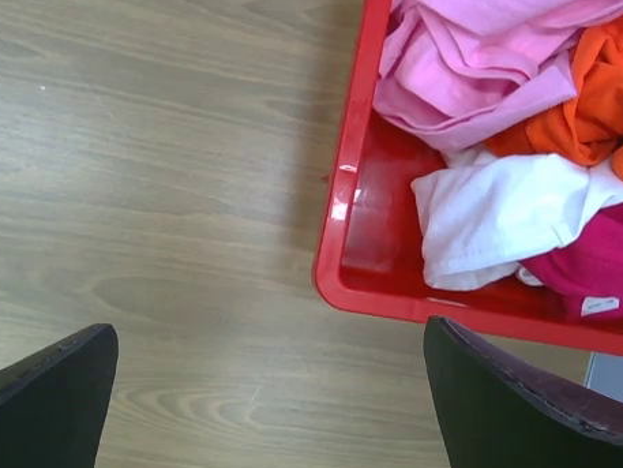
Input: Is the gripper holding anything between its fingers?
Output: No, nothing is held.
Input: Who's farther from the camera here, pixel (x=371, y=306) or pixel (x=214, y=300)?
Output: pixel (x=214, y=300)
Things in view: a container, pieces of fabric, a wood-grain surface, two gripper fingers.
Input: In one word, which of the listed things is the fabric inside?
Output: Container
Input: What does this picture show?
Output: A red bin holding colorful pieces of fabric sits on a wood-grain surface, with two dark gripper fingers at the bottom of the view.
